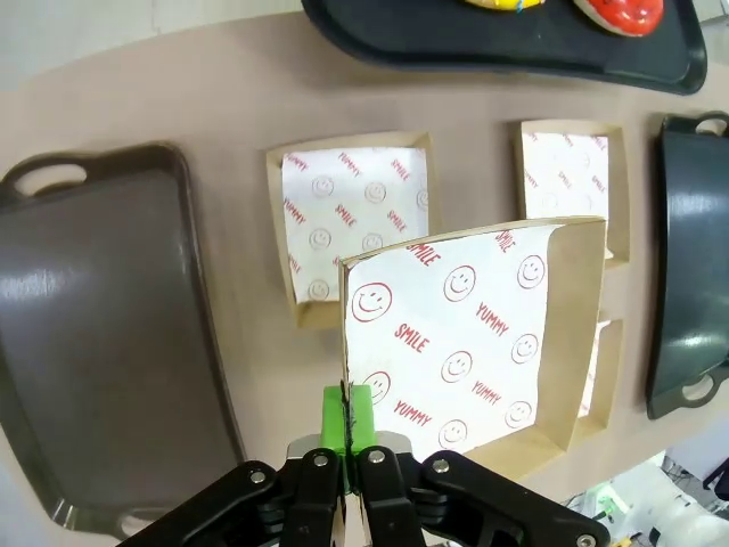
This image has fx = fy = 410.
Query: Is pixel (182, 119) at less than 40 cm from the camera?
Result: Yep.
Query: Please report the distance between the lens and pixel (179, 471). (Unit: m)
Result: I'd say 0.367 m.
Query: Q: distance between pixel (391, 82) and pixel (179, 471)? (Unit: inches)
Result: Approximately 16.8 in.
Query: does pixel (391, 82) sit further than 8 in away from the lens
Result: Yep.
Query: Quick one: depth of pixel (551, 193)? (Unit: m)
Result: That's 0.369 m.
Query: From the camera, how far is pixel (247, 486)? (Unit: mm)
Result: I'd say 87 mm.
